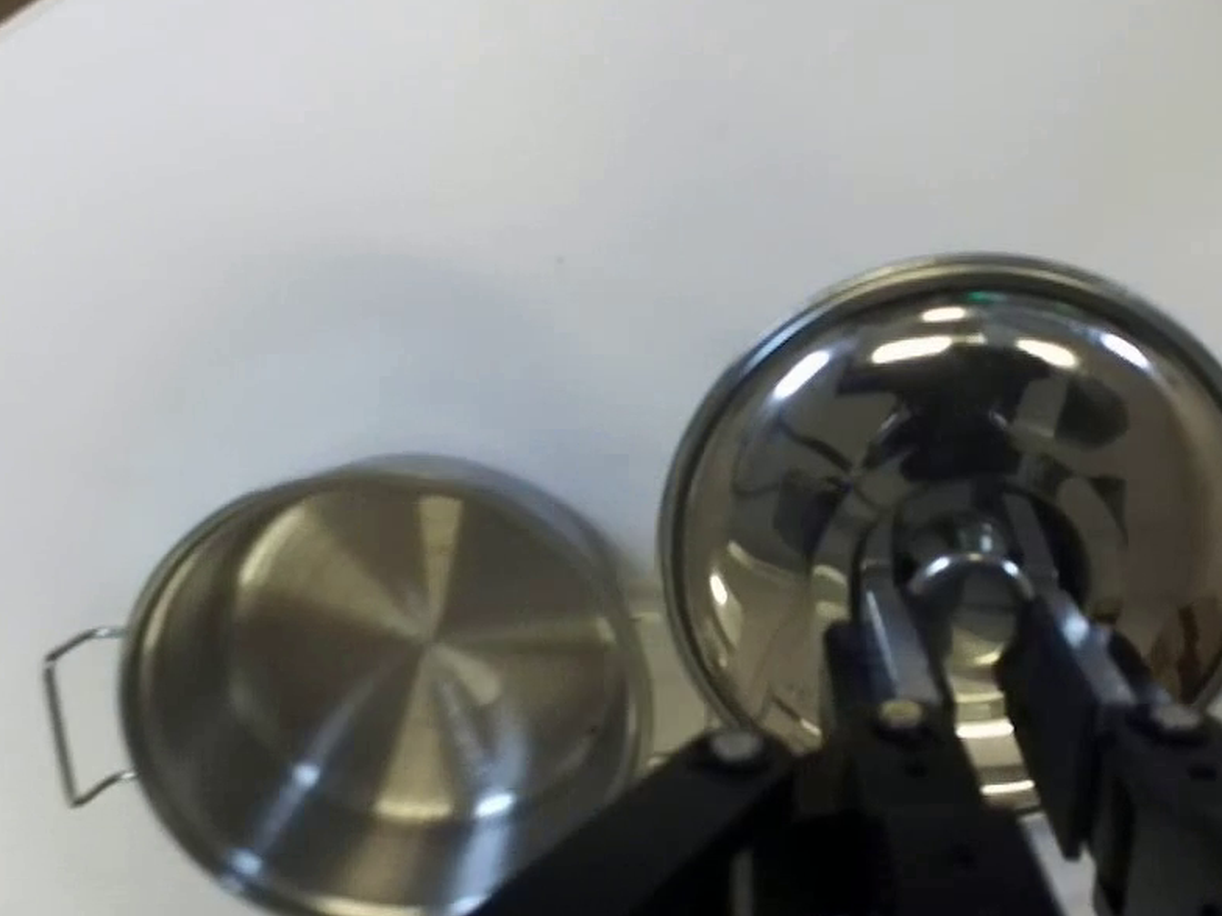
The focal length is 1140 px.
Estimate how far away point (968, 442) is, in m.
0.181
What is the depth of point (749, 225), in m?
0.236
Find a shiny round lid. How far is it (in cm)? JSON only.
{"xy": [973, 367], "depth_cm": 17.8}
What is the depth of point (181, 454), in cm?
24.7
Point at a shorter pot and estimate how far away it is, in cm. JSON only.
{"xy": [383, 684], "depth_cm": 24.9}
